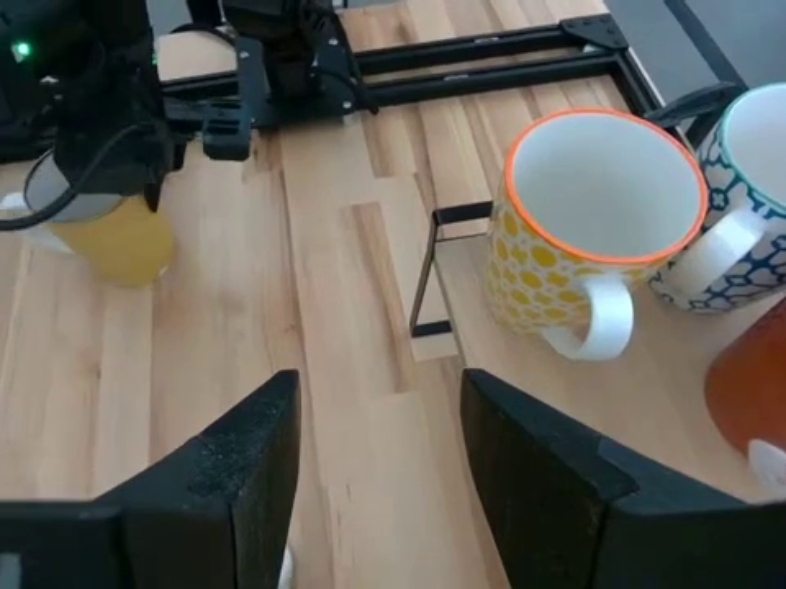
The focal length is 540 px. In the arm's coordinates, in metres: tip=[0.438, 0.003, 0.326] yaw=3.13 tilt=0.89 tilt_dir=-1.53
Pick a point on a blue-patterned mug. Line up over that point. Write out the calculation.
Blue-patterned mug: at (783, 148)
Spot straight below the gripper: (383, 550)
Offset right in the picture ~ 0.192 m
Offset up in the picture ~ 0.146 m
Picture right, in the arm's axes = (cos(yaw), sin(yaw)) = (cos(3.13), sin(3.13)) = (-1.000, 0.012)
Picture up, in the arm's axes = (-sin(yaw), cos(yaw)) = (-0.012, -1.000)
Move = offset right * picture right + offset up * picture up = 0.192 * (-1.000, 0.012) + 0.146 * (-0.012, -1.000) = (-0.194, -0.144) m
Target = tip + move = (0.438, 0.003) + (-0.194, -0.144) = (0.244, -0.141) m
Distance to move = sqrt((-0.194)**2 + (-0.144)**2) = 0.242 m
Lined up before the move (within 0.02 m)? 0.242 >= 0.02, so no
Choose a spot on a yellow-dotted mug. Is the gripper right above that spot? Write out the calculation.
Yellow-dotted mug: at (600, 203)
Spot straight below the gripper: (383, 550)
Offset right in the picture ~ 0.111 m
Offset up in the picture ~ 0.133 m
Picture right, in the arm's axes = (cos(yaw), sin(yaw)) = (cos(3.13), sin(3.13)) = (-1.000, 0.012)
Picture up, in the arm's axes = (-sin(yaw), cos(yaw)) = (-0.012, -1.000)
Move = offset right * picture right + offset up * picture up = 0.111 * (-1.000, 0.012) + 0.133 * (-0.012, -1.000) = (-0.113, -0.132) m
Target = tip + move = (0.438, 0.003) + (-0.113, -0.132) = (0.325, -0.129) m
Distance to move = sqrt((-0.113)**2 + (-0.132)**2) = 0.174 m
Lined up (within 0.02 m)? 0.174 >= 0.02, so no
